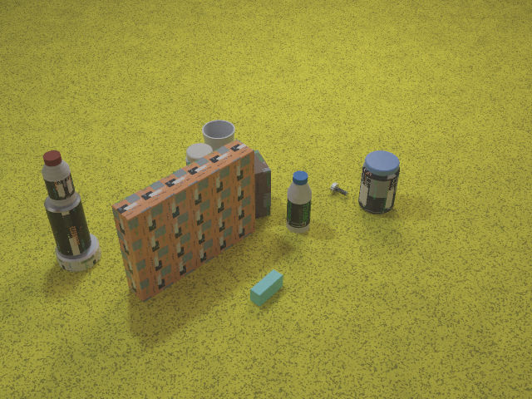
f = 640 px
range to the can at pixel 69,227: 1187 mm
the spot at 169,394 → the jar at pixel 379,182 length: 593 mm
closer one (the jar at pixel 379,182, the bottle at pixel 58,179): the bottle
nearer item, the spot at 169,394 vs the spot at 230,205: the spot at 169,394
